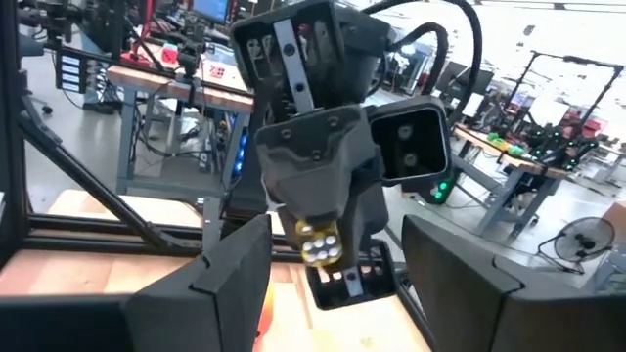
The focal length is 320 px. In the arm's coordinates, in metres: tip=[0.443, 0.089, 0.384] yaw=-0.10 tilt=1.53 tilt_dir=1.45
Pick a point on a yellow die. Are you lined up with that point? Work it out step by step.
Yellow die: pixel (322, 242)
Going straight down, the gripper lands at: (336, 241)
Offset right in the image ~ -0.005 m
Offset up in the image ~ 0.000 m
Image right, in the arm's axes = (cos(yaw), sin(yaw)) = (cos(-0.10), sin(-0.10)) = (0.995, -0.100)
Image up, in the arm's axes = (-sin(yaw), cos(yaw)) = (0.100, 0.995)
Move = offset right * image right + offset up * image up = -0.005 * (0.995, -0.100) + 0.000 * (0.100, 0.995) = (-0.005, 0.001) m
Target = tip + move = (0.443, 0.089) + (-0.005, 0.001) = (0.438, 0.090) m
Length of the move = sqrt((-0.005)**2 + 0.001**2) = 0.005 m
Lined up (within 0.02 m)? 0.005 < 0.02, so yes
